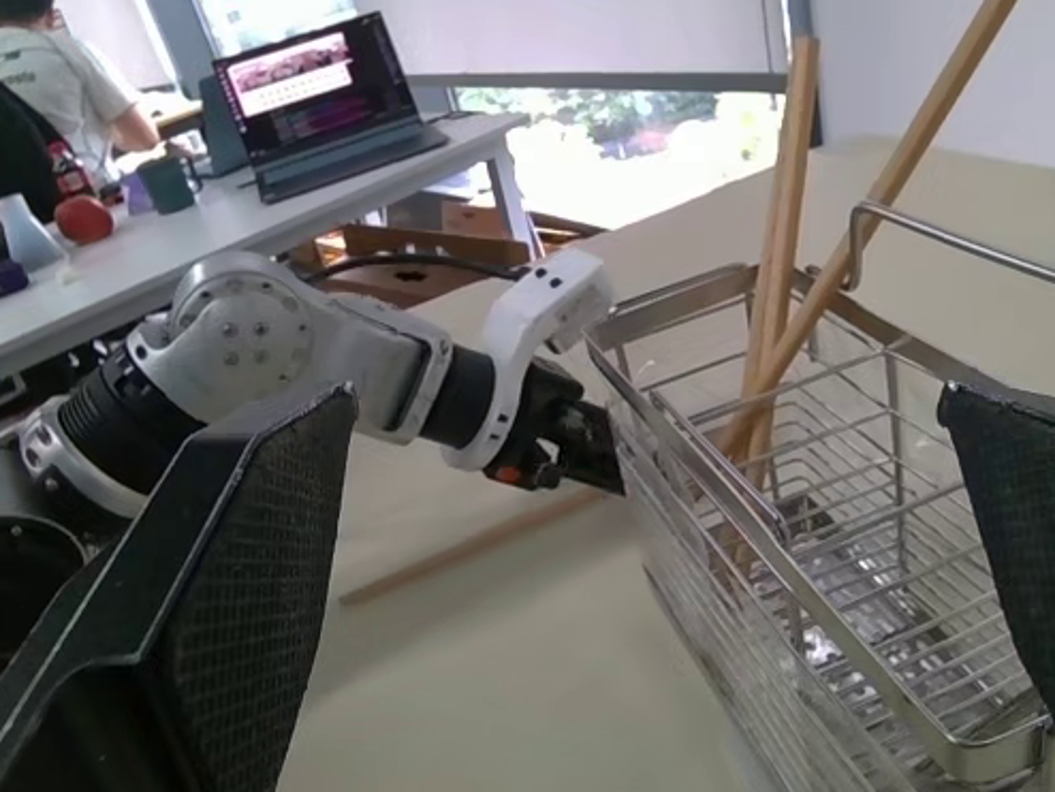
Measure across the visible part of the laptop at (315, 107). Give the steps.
Physical size ≈ 30.0 cm
Edge pixels: (240, 133), (404, 78)
Apparent size = √((404 − 240)² + (133 − 78)²) = 173 px
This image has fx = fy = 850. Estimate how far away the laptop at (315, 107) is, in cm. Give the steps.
Distance from the camera = focal length × physical size ÷ apparent size = 850 × 30.0 ÷ 173 = 147.4 cm
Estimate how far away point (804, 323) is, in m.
0.294
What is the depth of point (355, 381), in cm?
34.8
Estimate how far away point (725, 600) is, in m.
0.269
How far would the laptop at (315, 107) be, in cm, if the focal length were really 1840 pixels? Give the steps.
Distance from the camera = focal length × physical size ÷ apparent size = 1840 × 30.0 ÷ 173 = 319.1 cm
